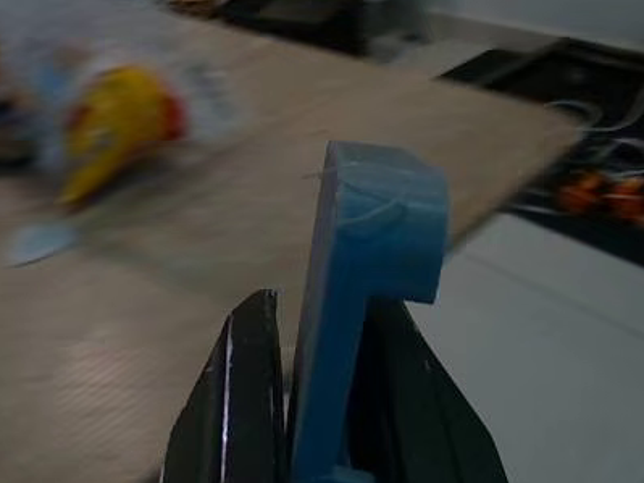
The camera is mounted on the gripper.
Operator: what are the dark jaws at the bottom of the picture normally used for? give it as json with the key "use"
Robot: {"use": "gripping and holding things"}
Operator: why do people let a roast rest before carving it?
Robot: resting lets the juices settle back into the meat so fewer run out when it's cut.
Operator: i need the depth for the point near (339, 307)
In centimetres, please. Answer in a sentence.
Robot: The camera is separated from the point near (339, 307) by 7.0 cm.
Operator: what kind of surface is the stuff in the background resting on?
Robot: it's a blurry light brown surface, with a white area next to it on the right.
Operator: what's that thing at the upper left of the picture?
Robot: a blurry yellow and red packet
